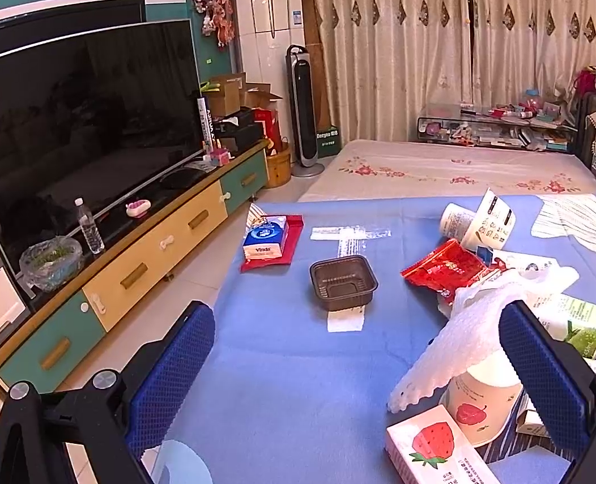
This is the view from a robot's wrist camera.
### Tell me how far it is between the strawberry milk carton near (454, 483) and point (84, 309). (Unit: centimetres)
137.5 cm.

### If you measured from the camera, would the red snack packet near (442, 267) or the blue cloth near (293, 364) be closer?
The blue cloth.

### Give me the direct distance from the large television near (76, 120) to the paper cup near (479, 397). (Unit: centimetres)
169.8 cm.

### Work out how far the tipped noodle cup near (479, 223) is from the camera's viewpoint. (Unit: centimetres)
38.3 cm.

